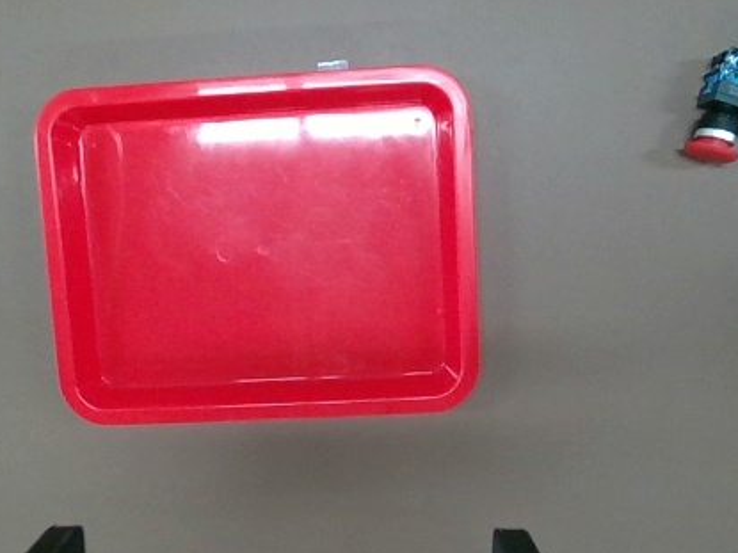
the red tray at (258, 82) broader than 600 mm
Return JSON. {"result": false}
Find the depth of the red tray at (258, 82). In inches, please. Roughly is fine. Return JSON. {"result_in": 21}
